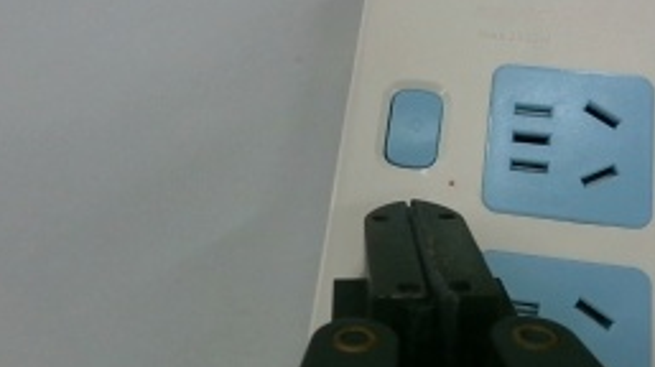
The breadth of the blue switch seen at (414, 121) is about 0.011 m.
